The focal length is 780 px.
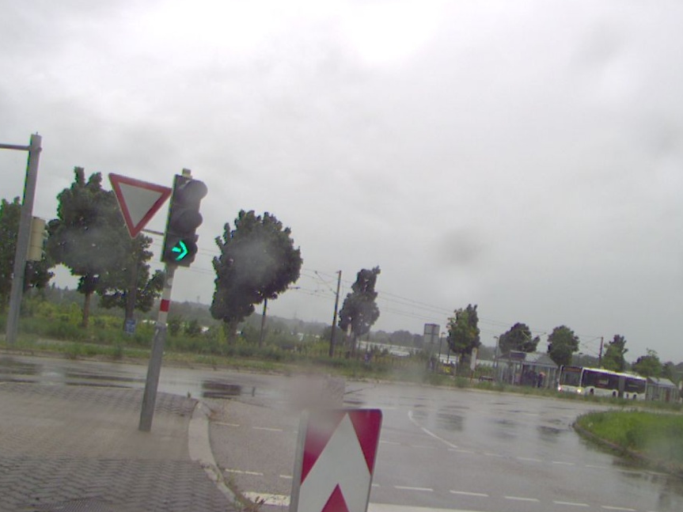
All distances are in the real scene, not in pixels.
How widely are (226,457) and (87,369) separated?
35.1 feet

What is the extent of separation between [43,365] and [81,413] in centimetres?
832

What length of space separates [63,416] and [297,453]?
3.16m

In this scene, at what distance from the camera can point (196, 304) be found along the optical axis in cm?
1034

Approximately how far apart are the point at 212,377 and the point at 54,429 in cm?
1290

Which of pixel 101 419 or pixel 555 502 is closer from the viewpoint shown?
pixel 555 502

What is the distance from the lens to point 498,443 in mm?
15712

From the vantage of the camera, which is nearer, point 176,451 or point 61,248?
point 176,451

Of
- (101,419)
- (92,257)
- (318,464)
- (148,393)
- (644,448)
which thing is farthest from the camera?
(92,257)

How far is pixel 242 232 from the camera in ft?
168

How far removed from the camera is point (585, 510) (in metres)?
9.18

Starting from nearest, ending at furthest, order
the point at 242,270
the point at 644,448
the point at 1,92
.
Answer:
the point at 1,92, the point at 644,448, the point at 242,270

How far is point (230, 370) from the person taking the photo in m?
25.4

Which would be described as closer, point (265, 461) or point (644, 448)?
point (265, 461)

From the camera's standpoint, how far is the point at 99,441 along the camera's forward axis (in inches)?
352

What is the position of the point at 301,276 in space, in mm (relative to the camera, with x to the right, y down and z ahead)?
(-2651, 1374, 52551)

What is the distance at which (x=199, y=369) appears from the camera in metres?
24.4

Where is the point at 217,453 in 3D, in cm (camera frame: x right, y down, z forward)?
(-155, 238, 961)

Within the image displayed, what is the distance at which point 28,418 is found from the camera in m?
9.93

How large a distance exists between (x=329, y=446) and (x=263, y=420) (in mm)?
2440

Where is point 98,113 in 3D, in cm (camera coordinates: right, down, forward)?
(-299, -167, 1005)

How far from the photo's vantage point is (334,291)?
63063 millimetres

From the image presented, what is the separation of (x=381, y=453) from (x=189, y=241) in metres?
4.20
